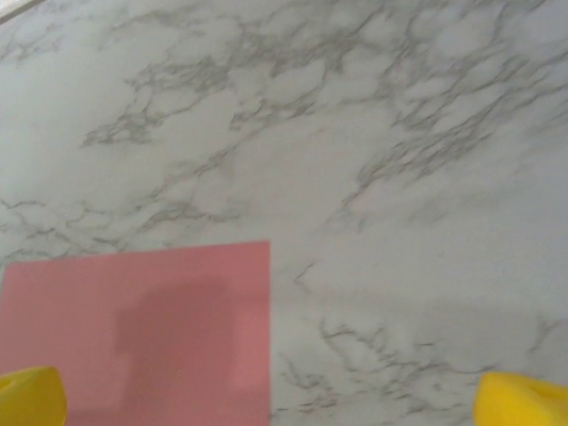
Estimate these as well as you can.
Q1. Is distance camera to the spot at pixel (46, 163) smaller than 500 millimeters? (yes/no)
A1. yes

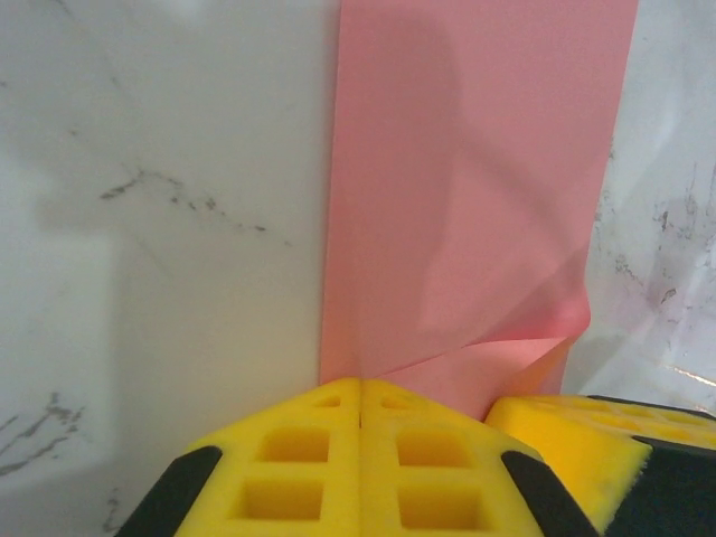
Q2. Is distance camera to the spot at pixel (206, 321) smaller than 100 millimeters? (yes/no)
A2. yes

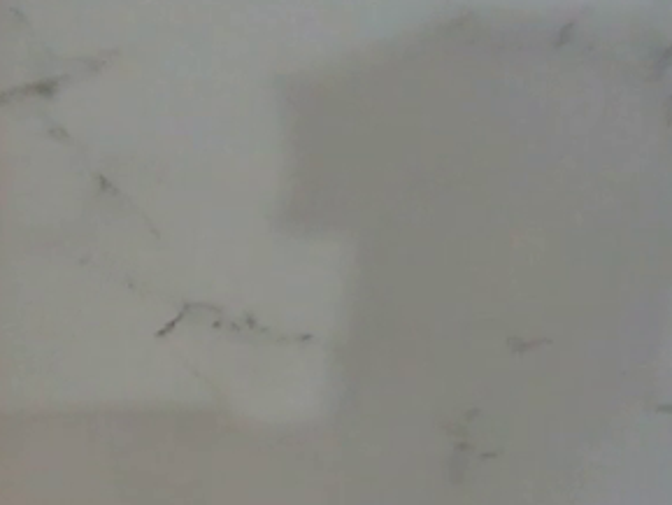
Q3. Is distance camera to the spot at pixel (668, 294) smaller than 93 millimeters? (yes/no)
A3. no

